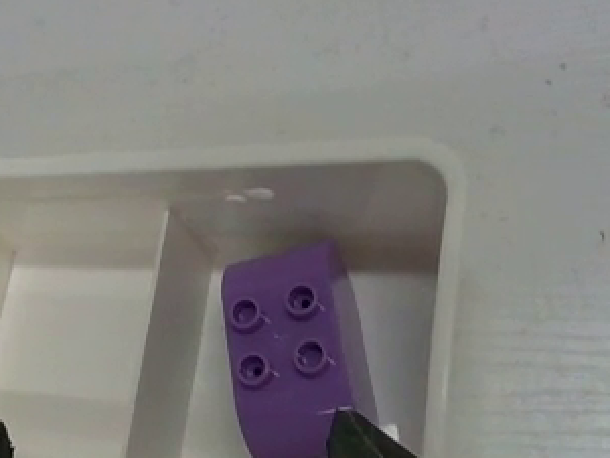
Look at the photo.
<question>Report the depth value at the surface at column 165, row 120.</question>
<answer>Around 31.3 centimetres.</answer>
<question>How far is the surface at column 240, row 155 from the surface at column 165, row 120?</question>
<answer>Roughly 10.1 centimetres in a straight line.</answer>
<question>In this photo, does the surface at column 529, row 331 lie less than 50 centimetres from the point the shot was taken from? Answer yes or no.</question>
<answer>Yes</answer>
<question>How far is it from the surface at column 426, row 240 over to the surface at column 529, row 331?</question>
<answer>The distance is about 4.1 centimetres.</answer>
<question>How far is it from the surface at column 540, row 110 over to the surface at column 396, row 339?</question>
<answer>Just about 8.6 centimetres.</answer>
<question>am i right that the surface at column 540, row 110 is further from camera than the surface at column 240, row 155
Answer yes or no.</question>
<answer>Yes</answer>
